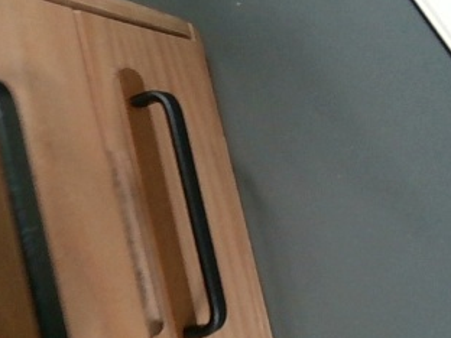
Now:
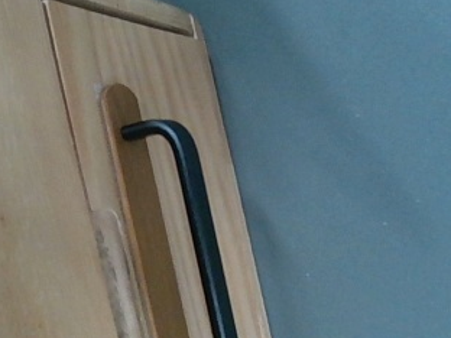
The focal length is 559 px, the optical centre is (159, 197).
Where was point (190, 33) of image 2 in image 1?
[188, 37]
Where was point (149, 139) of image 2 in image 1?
[151, 107]
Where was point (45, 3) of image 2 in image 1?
[76, 13]
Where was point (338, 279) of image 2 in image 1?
[307, 223]
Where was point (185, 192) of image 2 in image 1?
[174, 141]
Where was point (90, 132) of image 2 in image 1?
[107, 98]
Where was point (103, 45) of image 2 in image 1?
[117, 41]
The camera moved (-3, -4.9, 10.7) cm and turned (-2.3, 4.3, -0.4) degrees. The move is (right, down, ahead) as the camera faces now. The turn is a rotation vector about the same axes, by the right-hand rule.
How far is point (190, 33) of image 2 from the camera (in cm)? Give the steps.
Match in image 1: (188, 37)
Lens distortion: small
Without the rotation = (188, 37) rotated by (2.3, -4.3, 0.4) degrees = (147, 13)
Disparity in x = 147 - 190 = -43 px
Pixels from centre = 147 - 159 = -12 px
Depth = (focal length · move right - pixels from centre · move ahead) / disparity = (559 · (-3) - (-12) · 10.7) / (-43) = (-1677 - (-128.4)) / (-43) = -1548.6 / (-43) = 36.0 cm
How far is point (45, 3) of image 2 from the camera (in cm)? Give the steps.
Match in image 1: (76, 13)
Lens distortion: small
Without the rotation = (76, 13) rotated by (2.3, -4.3, 0.4) degrees = (32, -16)
Disparity in y = -16 - 3 = -19 px
Pixels from centre = -16 - 197 = -213 px
Depth = (focal length · move down - pixels from centre · move ahead) / disparity = (559 · (-4.9) - (-213) · 10.7) / (-19) = (-2739.1 - (-2279.1)) / (-19) = -460 / (-19) = 24.2 cm
